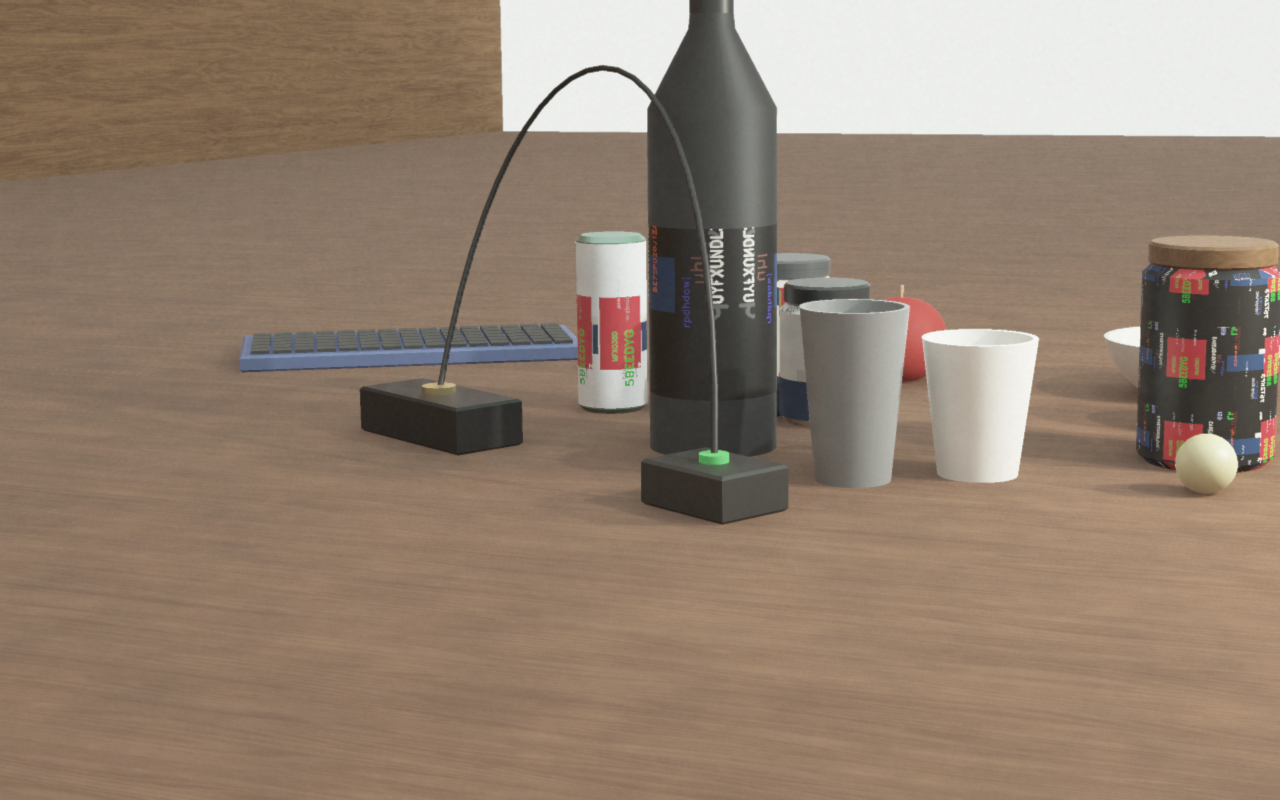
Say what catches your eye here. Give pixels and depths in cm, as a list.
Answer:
- ball (1206, 463): 118.5 cm
- jar (1209, 347): 124.2 cm

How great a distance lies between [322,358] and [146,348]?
0.230m

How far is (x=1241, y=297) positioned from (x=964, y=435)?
0.639 feet

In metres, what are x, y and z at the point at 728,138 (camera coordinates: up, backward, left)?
(0.171, -1.283, -0.058)

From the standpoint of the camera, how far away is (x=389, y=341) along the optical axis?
1.748 metres

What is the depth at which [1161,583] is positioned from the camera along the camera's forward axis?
3.305ft

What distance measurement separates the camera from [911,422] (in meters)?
1.440

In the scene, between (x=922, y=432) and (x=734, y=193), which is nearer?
(x=734, y=193)

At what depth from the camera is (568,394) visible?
1.571m

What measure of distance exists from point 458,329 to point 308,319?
0.820ft

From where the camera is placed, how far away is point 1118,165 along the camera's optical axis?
14.273 ft

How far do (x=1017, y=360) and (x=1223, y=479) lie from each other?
5.63 inches

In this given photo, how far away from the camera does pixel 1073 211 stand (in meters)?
3.196

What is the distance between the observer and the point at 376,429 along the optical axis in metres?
1.414

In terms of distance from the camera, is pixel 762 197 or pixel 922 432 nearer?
pixel 762 197

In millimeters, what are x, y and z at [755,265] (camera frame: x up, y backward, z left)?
(90, -1306, -77)

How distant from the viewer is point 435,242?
2800 millimetres

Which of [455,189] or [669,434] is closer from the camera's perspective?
[669,434]
